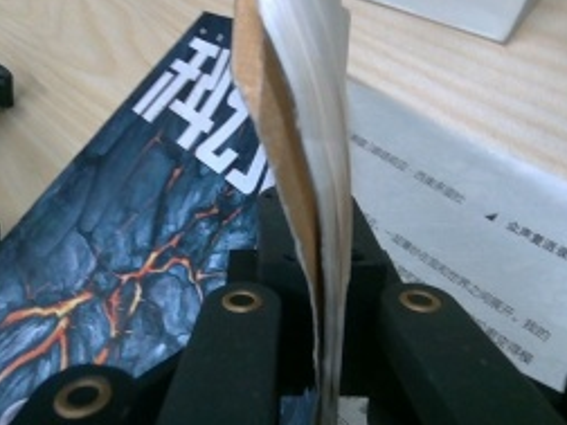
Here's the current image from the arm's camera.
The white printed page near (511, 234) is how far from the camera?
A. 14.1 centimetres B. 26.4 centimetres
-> A
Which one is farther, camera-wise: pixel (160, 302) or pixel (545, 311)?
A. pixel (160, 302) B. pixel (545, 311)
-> A
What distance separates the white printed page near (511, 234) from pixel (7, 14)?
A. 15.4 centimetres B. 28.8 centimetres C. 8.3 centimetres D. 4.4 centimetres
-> B
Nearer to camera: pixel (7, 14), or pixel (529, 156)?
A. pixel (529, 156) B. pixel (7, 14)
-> A
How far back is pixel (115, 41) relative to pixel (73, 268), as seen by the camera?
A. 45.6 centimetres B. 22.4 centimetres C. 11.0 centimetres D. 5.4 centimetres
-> D
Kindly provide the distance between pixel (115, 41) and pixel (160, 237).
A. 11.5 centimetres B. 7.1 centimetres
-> A
